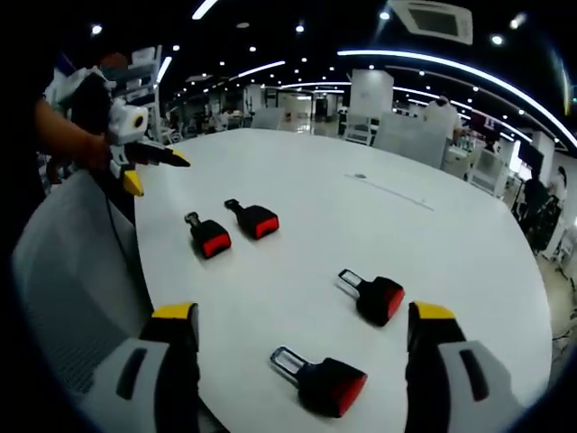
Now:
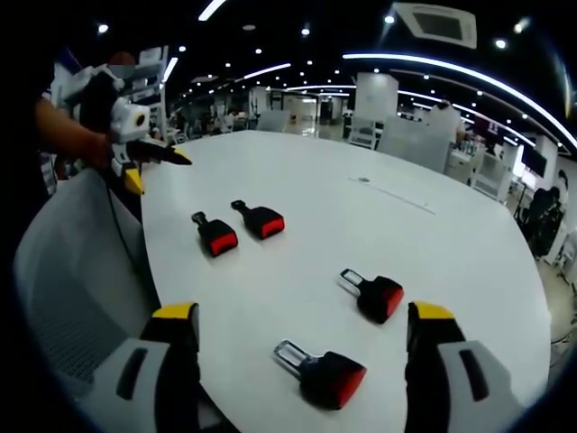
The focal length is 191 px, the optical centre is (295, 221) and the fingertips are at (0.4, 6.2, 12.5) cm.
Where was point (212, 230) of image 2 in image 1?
[204, 231]
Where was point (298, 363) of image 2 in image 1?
[296, 370]
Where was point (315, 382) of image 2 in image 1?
[313, 389]
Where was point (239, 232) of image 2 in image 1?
[232, 232]
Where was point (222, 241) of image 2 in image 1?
[215, 242]
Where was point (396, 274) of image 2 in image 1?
[395, 274]
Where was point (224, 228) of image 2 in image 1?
[216, 229]
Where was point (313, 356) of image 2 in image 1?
[311, 363]
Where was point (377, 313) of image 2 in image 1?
[377, 316]
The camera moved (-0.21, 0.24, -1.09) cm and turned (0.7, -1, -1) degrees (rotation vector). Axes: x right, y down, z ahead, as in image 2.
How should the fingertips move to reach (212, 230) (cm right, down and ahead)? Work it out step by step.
Match in image 1: (204, 231)
Lens distortion: small
Without the rotation = (204, 231) rotated by (-0.7, 1, 1) degrees = (208, 232)
Parallax in x = 208 − 212 = -4 px, too small to triangulate
Depth ≈ 28.5 cm
Right of the camera ≈ -13.2 cm
Down from the camera ≈ 1.4 cm
From the fingertips = (right, down, depth) − fingertips = (-13.2, 1.4, 28.5) − (0.4, 6.2, 12.5) = (-13.6, -4.8, 16.0) cm
Between the fingers? no
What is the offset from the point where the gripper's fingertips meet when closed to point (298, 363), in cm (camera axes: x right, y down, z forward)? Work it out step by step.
Match in image 1: (296, 370)
Lens distortion: too large to triangulate
Depth ≈ 15.4 cm
Right of the camera ≈ 0.4 cm
Down from the camera ≈ 14.3 cm
From the fingertips = (right, down, depth) − fingertips = (0.4, 14.3, 15.4) − (0.4, 6.2, 12.5) = (0.0, 8.1, 2.9) cm
Between the fingers? no
